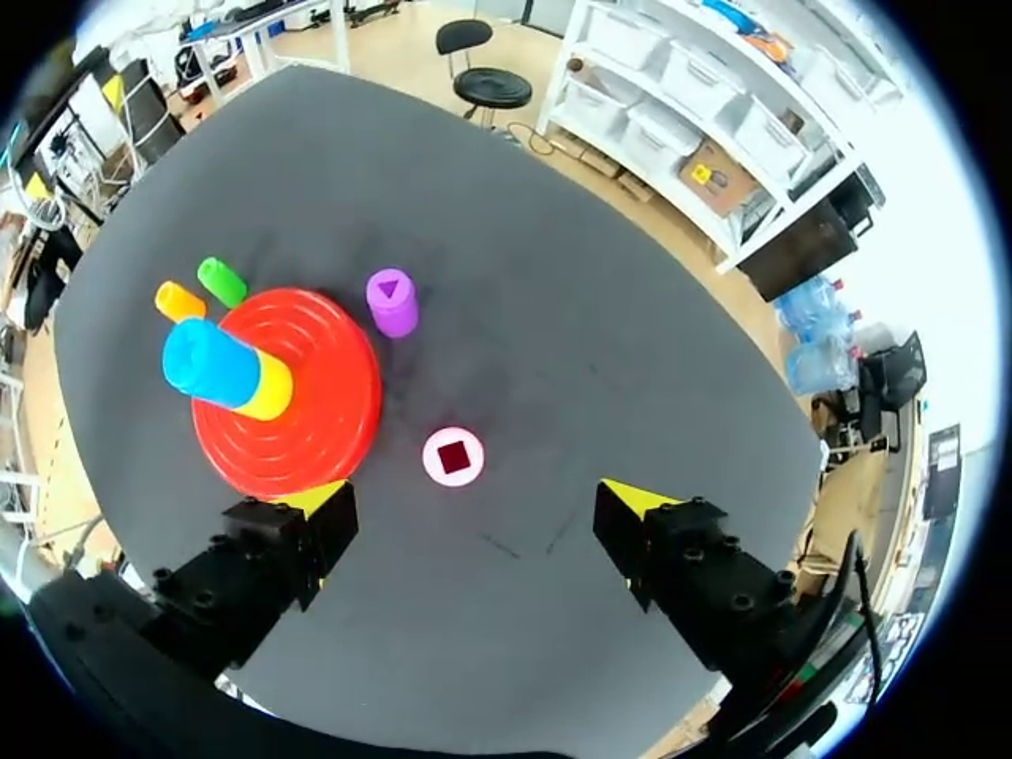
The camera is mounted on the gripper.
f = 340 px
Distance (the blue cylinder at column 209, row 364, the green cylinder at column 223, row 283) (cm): 14.6
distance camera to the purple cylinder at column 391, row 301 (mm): 211
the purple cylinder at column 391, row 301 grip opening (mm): 31
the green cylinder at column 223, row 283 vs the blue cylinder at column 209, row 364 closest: blue cylinder
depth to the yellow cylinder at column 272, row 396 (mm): 190
